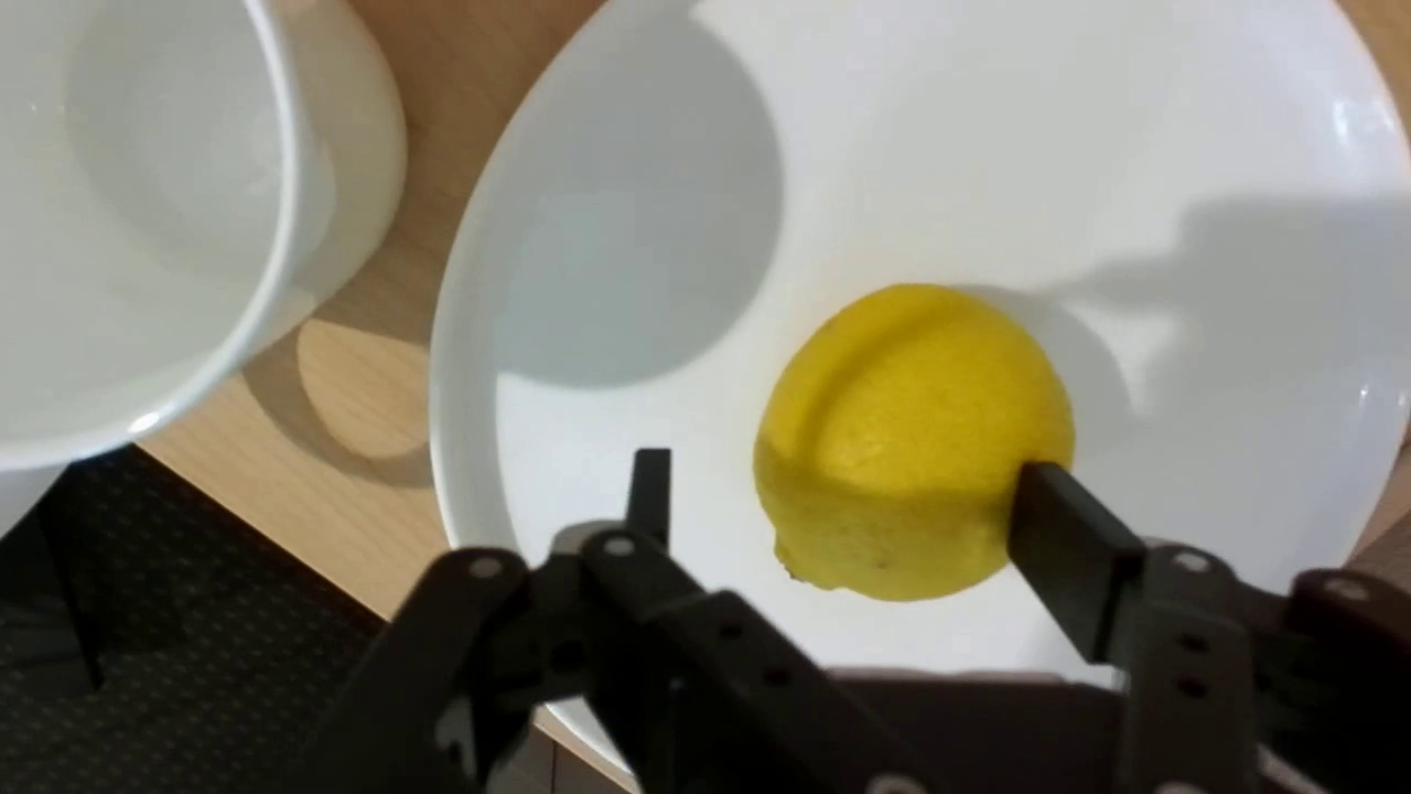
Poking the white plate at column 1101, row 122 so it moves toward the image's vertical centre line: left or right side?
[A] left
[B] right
[B] right
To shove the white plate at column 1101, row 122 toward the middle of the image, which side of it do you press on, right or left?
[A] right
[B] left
[A] right
